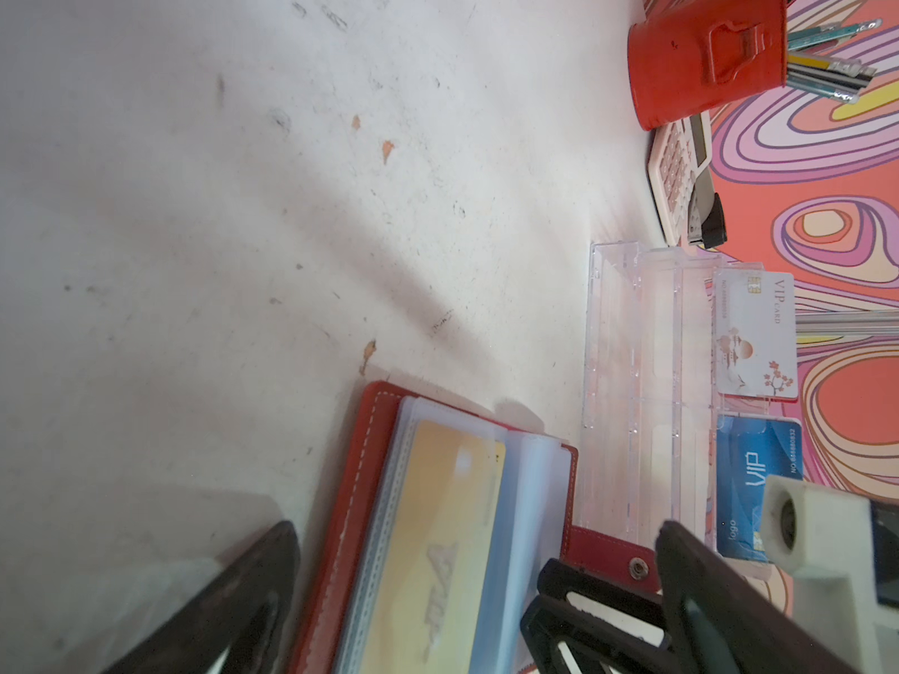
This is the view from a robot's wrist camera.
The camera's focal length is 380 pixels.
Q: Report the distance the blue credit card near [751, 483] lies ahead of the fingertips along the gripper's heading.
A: 12.5 cm
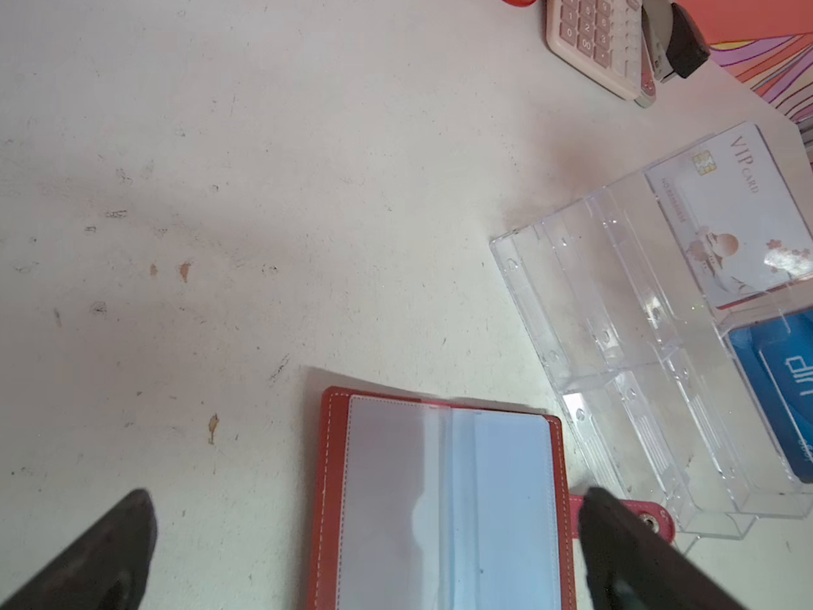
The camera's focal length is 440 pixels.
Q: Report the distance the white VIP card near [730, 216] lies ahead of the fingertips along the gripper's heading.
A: 17.6 cm
